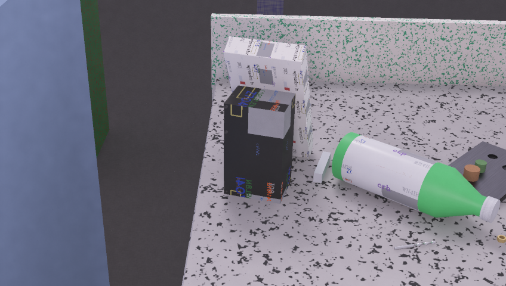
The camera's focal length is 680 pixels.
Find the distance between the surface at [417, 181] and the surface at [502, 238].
12.2cm
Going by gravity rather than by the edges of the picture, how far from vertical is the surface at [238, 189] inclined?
0°
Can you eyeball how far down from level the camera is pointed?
29°
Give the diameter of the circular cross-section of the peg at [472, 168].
2.1cm
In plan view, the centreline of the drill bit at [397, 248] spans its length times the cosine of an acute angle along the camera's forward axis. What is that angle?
74°
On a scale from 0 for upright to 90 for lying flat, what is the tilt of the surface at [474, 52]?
0°
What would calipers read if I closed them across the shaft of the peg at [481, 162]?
1.6cm
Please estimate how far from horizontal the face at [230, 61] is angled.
62°
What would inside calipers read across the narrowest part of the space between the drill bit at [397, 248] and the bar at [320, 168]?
16.3cm
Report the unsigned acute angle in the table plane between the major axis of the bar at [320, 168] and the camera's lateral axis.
73°
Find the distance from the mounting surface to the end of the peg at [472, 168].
1.5cm
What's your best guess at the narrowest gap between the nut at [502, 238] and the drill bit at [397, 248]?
7.8cm
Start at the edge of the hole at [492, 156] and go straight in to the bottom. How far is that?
0.4cm
